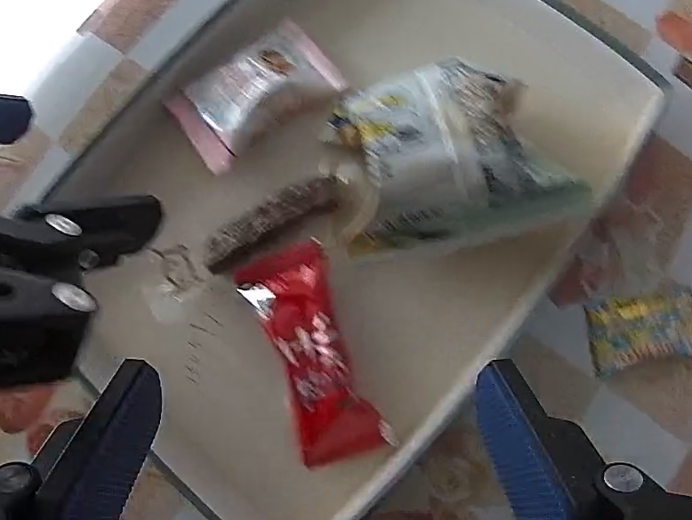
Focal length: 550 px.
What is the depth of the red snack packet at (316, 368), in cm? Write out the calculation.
Actual size ≈ 9.6 cm
Opposite edges: (274, 253), (348, 456)
Size in pixels = √((348 − 274)² + (456 − 253)²) = 216 px
Distance from the camera = focal length × actual size / size in pixels = 550 × 9.6 / 216 = 24.4 cm
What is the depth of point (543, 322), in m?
0.238
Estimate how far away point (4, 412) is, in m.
0.255
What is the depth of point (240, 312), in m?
0.252
